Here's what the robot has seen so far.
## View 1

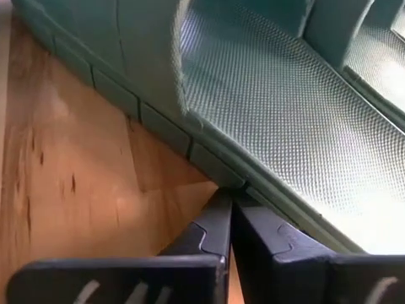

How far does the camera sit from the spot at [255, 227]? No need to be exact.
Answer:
Roughly 7 centimetres.
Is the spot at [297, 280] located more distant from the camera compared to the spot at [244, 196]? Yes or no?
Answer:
no
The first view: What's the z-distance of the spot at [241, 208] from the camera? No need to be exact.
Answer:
The depth is 8 centimetres.
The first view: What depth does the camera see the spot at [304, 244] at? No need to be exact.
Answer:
Looks like 6 centimetres.
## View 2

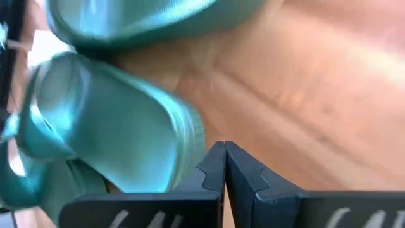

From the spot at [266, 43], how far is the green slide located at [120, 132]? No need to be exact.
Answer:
Around 12 centimetres, point to point.
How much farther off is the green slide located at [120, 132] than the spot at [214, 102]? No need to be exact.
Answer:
2 centimetres more distance.
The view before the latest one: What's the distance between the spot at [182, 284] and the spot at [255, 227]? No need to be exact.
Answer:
They're about 4 centimetres apart.
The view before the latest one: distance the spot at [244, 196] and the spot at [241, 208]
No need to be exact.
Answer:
That's roughly 1 centimetre.
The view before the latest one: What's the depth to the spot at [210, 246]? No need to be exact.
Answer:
Close to 6 centimetres.
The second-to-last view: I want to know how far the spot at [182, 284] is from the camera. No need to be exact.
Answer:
4 centimetres.
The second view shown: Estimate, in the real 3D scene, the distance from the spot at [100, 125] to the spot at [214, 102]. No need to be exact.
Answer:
I'd say 10 centimetres.
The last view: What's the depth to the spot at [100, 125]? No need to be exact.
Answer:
It's roughly 17 centimetres from the lens.
